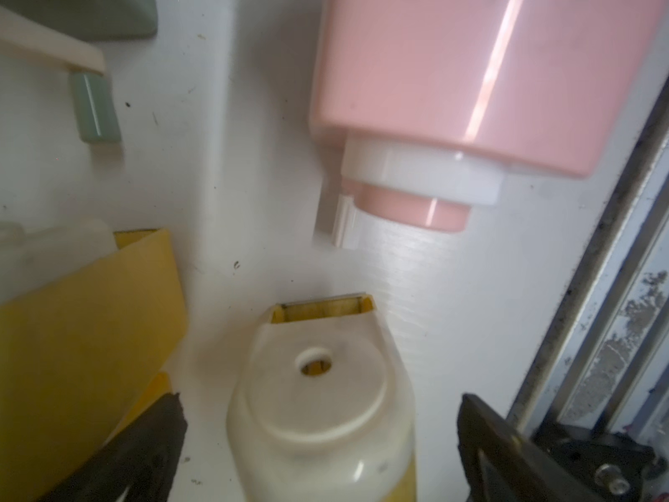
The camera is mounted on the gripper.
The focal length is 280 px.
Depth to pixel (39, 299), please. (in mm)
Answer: 62
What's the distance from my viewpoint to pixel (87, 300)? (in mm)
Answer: 75
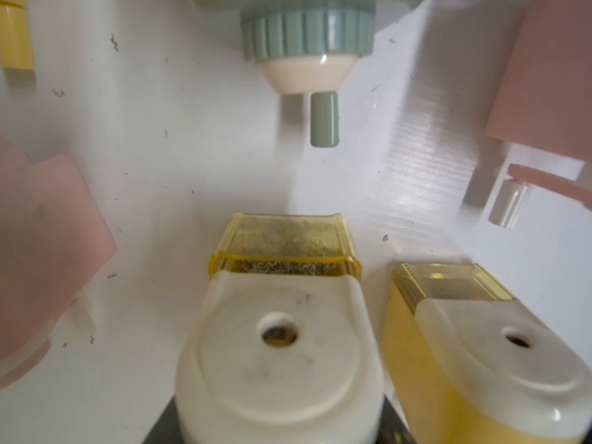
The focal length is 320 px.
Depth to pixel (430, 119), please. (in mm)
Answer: 145
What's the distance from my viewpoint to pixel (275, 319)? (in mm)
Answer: 80
